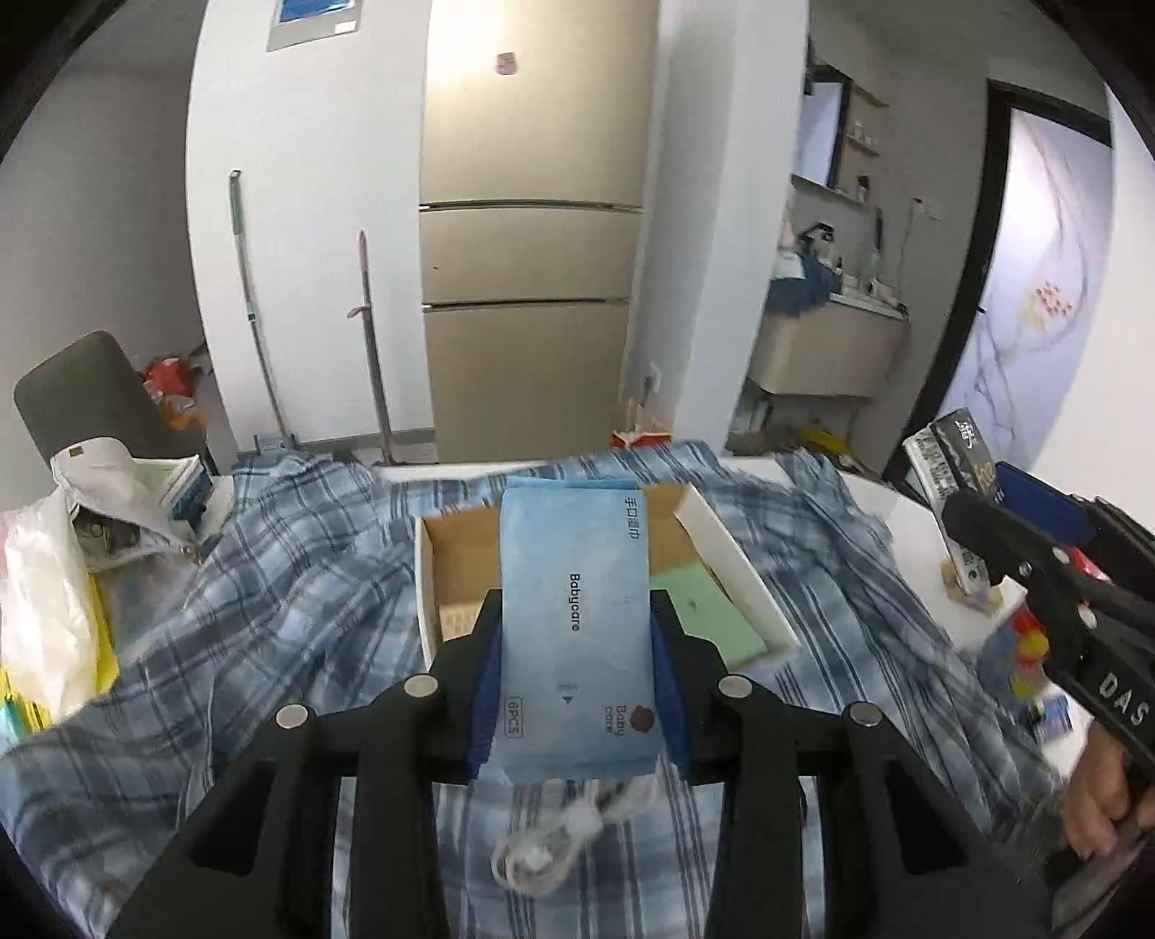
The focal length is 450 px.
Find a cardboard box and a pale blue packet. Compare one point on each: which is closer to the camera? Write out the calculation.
Cardboard box: pixel (459, 562), depth ≈ 34.7 cm
Pale blue packet: pixel (579, 715), depth ≈ 10.0 cm
Compare the depths: 10.0 < 34.7
Closer: pale blue packet
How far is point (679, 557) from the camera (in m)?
0.379
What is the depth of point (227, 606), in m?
0.247
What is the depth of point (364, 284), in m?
1.037
